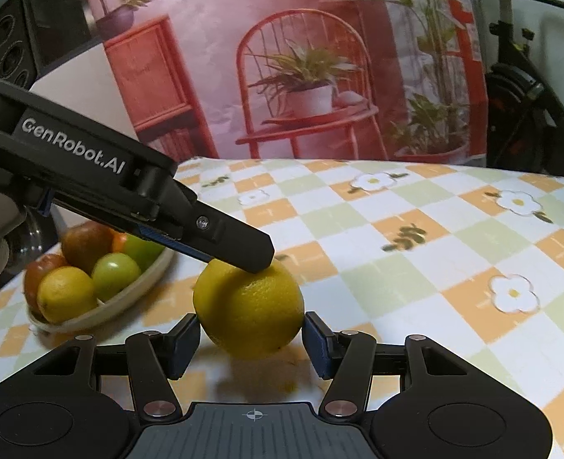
pixel column 161, row 220 camera depth = 10.3 centimeters
distance between pixel column 227, row 64 and pixel column 84, row 331 = 78.0 centimeters
camera-to-pixel column 315, row 274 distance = 24.3 centimeters
line length pixel column 443, row 366 to pixel column 472, row 234 = 20.4 centimeters
pixel column 289, row 62 camera range = 79.9 centimeters
